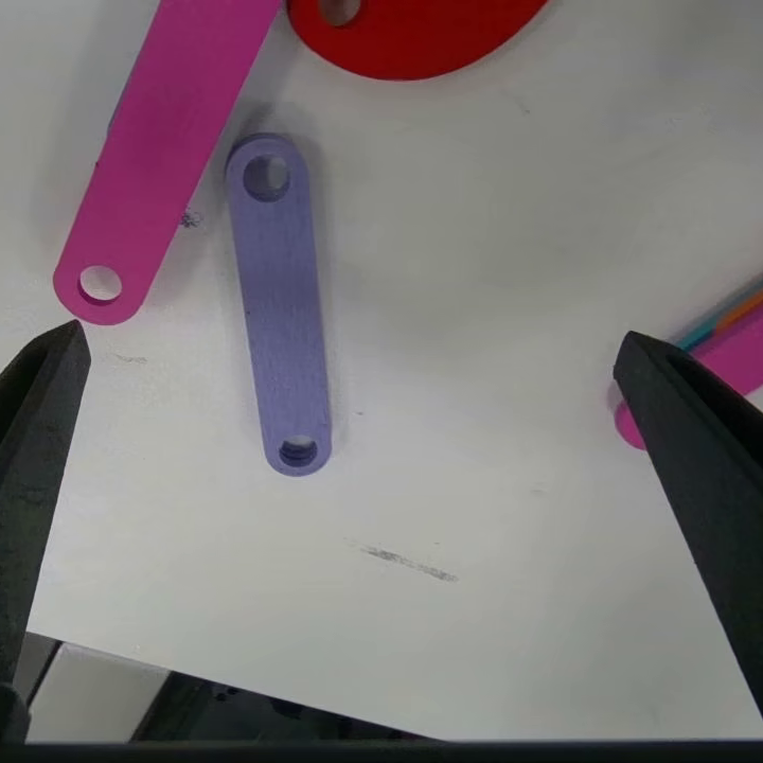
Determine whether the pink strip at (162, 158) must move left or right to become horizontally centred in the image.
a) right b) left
a
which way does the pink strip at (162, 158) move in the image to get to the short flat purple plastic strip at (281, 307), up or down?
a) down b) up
a
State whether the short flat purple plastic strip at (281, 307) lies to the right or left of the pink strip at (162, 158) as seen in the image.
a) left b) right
b
